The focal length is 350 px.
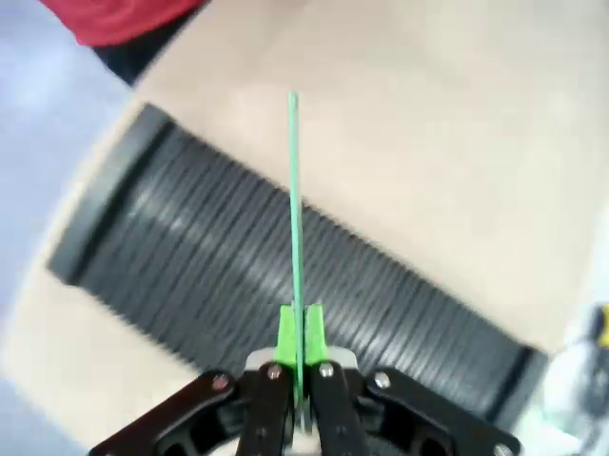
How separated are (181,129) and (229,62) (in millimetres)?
99

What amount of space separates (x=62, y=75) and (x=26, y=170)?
45.5 centimetres

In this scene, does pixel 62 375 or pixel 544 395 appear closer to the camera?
pixel 62 375

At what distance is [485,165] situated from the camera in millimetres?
341

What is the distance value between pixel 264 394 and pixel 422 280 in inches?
9.48

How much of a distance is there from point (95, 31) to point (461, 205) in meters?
0.53

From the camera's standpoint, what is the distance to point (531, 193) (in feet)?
1.13

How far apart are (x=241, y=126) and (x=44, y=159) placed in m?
1.29

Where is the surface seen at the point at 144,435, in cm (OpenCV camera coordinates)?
(-4.1, 5.2, 7.2)

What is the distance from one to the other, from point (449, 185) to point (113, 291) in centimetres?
34.0

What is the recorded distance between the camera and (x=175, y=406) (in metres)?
0.08

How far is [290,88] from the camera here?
0.33 metres

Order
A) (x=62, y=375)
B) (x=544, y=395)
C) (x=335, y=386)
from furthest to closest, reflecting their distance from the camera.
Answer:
(x=544, y=395)
(x=62, y=375)
(x=335, y=386)

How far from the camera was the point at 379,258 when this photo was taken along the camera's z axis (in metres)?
0.30

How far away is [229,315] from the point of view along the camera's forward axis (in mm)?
278

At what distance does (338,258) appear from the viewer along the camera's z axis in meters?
0.29

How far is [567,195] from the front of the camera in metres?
0.35

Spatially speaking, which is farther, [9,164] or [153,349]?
[9,164]

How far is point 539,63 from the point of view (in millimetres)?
367

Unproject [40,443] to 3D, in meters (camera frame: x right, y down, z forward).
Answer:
(-1.116, 0.890, 0.938)

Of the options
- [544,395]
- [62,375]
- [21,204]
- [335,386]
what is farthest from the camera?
[21,204]

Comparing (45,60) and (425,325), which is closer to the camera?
(425,325)

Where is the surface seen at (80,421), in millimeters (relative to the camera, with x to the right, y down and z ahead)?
(-230, 194, 263)
